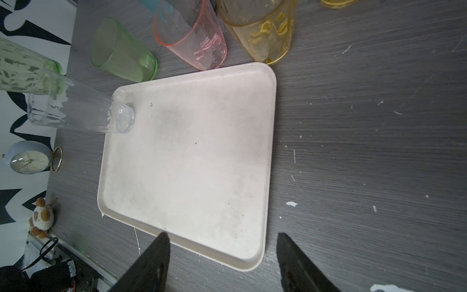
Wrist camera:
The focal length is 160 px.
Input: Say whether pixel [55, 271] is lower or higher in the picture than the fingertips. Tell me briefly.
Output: Pixel [55, 271] is lower in the picture.
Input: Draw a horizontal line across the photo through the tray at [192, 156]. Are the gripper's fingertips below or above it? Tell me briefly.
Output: The gripper's fingertips appear below the tray at [192, 156] in the photo.
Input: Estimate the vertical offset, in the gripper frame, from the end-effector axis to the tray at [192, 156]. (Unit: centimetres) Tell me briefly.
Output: Go 5.0 centimetres down.
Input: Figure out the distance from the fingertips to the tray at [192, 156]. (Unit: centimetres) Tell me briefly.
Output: approx 19.7 centimetres
